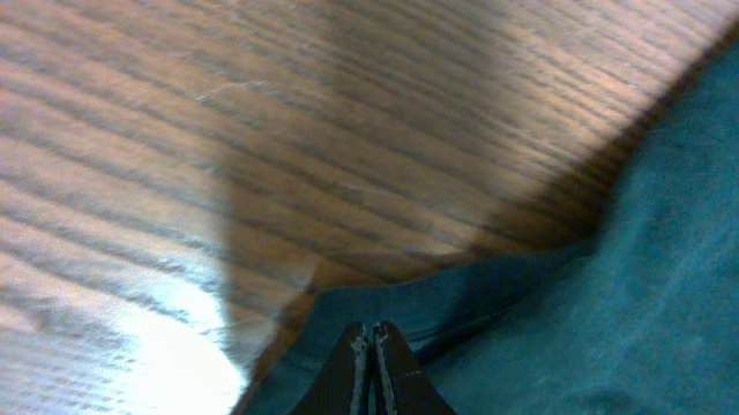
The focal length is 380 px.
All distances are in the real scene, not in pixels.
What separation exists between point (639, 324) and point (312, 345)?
0.392 feet

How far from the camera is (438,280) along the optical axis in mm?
127

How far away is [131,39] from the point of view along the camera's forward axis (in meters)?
0.107

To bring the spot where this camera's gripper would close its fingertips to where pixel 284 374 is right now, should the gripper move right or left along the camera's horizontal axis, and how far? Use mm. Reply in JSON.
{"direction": "left", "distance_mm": 27}

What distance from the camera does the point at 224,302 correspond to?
116mm

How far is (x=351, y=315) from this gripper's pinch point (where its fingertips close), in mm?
26

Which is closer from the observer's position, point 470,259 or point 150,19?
point 150,19

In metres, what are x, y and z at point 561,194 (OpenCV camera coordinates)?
(0.070, -0.005, 0.139)

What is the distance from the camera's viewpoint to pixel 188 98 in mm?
111

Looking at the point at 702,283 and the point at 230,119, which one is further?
the point at 702,283

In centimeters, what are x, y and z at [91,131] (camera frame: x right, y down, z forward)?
(-8.1, -2.2, 10.7)

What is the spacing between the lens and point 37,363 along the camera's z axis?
10.7 cm

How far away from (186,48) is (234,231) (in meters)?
0.056

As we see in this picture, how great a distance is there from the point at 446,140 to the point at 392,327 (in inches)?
2.73

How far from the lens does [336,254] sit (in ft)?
0.403

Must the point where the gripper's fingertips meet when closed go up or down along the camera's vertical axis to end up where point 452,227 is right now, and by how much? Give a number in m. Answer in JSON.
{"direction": "up", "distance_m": 0.027}

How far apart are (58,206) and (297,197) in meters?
0.067

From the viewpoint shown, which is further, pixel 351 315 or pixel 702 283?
pixel 702 283

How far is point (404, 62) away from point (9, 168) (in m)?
0.119

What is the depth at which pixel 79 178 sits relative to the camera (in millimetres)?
107

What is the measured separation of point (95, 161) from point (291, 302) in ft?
0.232

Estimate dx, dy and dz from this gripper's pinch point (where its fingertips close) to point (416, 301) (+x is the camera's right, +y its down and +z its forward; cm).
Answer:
(1.6, -0.3, 3.0)

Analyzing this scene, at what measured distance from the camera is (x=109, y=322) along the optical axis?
110 millimetres

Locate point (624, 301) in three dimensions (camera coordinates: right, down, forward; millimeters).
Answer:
(89, 33, 132)

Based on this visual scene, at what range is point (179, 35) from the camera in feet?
0.361
